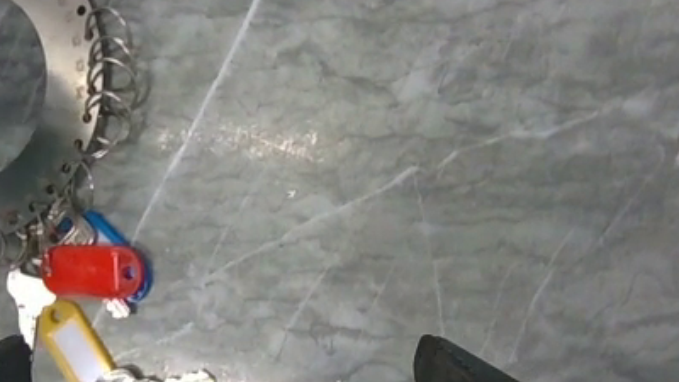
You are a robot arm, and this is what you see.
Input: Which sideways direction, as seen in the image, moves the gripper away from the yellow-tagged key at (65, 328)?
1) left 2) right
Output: 2
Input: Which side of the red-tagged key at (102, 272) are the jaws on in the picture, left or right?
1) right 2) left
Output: 1
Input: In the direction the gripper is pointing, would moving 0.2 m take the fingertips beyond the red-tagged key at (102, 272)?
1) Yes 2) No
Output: 1
